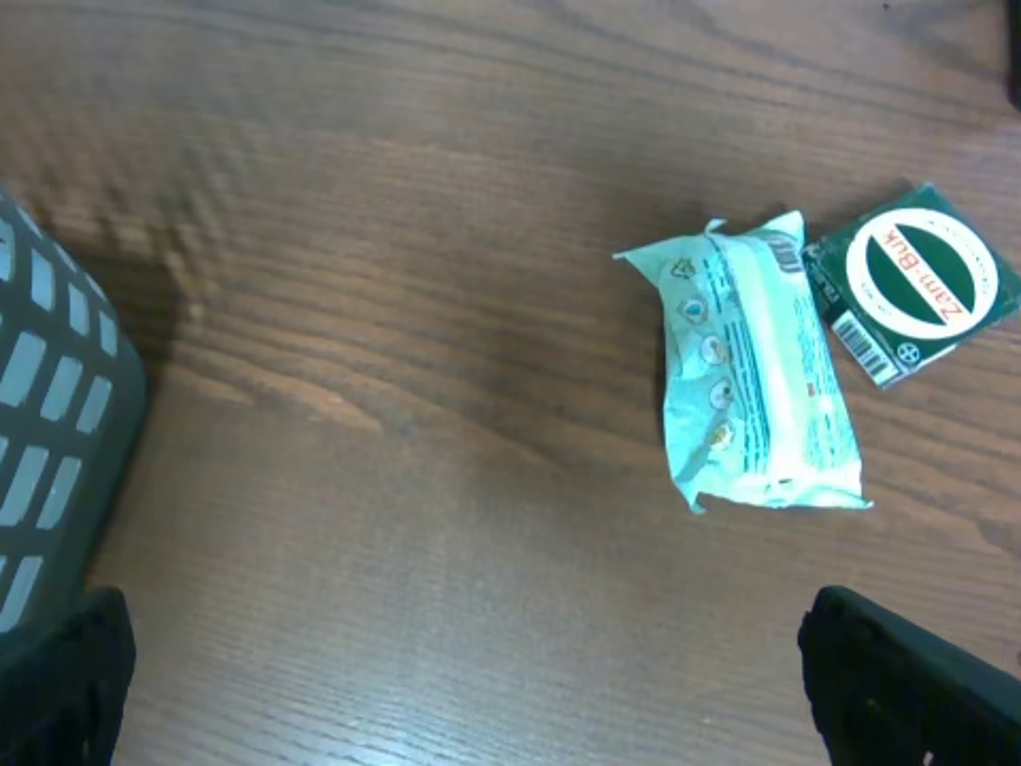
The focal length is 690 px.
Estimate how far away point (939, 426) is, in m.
0.278
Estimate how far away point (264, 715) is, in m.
0.271
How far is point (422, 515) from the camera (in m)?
0.288
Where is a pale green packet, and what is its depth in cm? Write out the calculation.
Location: (762, 447)
Endpoints: (706, 227), (773, 504)
Apparent size = √((773 - 706)² + (504 - 227)²) = 285 px
True size ≈ 11.0 cm
Depth = focal length · true size / apparent size = 690 · 11.0 / 285 = 26.6 cm
